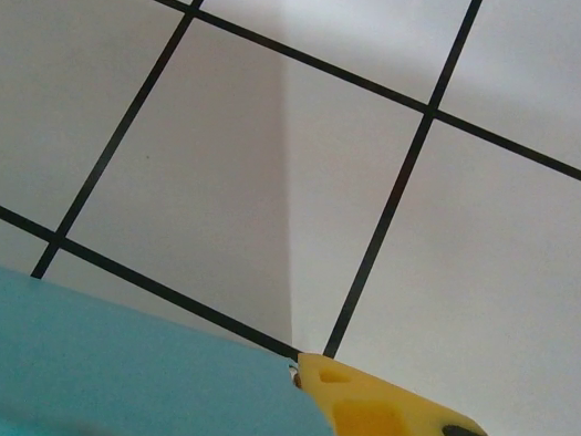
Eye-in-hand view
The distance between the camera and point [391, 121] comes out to sixteen centimetres.
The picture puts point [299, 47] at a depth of seventeen centimetres.
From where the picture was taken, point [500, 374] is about fourteen centimetres away.
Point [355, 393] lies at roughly seven centimetres from the camera.
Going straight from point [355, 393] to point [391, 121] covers eleven centimetres.
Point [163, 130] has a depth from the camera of sixteen centimetres.
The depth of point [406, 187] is sixteen centimetres.
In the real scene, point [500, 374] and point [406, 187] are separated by seven centimetres, point to point.
